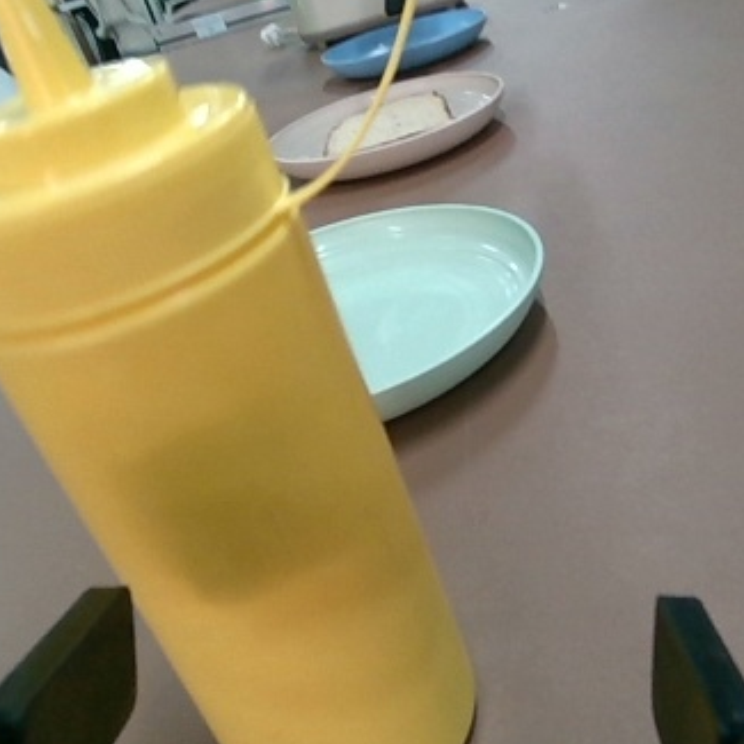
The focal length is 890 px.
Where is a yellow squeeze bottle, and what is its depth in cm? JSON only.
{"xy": [117, 241], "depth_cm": 13.6}
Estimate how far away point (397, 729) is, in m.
0.196
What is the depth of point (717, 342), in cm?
34.7
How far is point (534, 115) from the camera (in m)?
0.692
